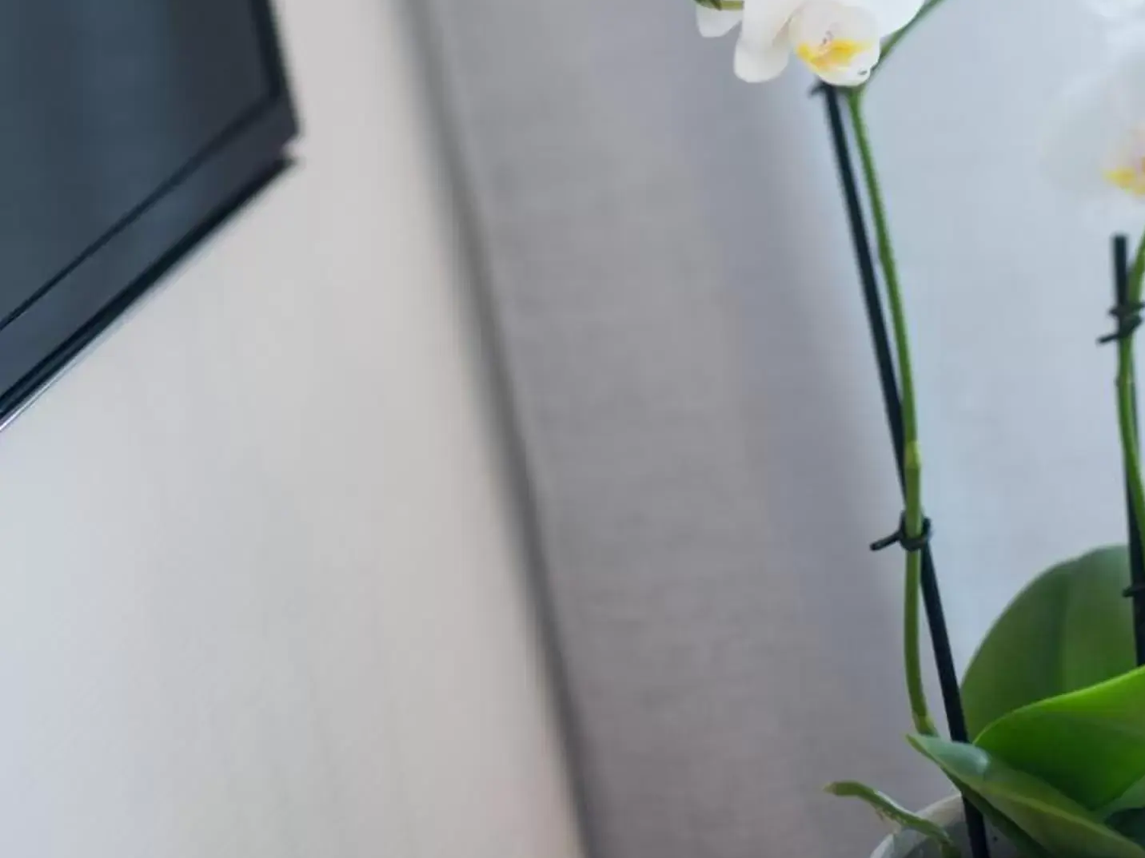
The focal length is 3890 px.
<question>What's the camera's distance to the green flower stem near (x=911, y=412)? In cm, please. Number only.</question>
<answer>114.8</answer>
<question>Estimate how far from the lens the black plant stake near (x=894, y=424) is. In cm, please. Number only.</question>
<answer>118.9</answer>
